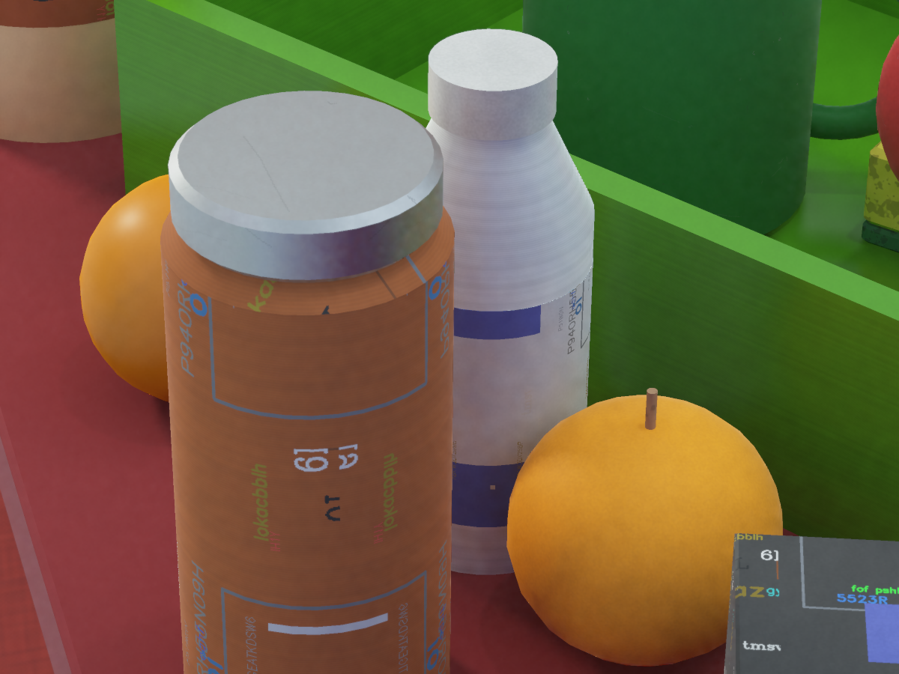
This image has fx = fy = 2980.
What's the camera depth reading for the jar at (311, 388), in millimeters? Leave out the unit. 619
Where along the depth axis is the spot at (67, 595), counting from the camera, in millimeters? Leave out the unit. 735
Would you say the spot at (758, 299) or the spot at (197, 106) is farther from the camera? spot at (197, 106)
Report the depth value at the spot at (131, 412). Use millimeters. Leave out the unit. 800
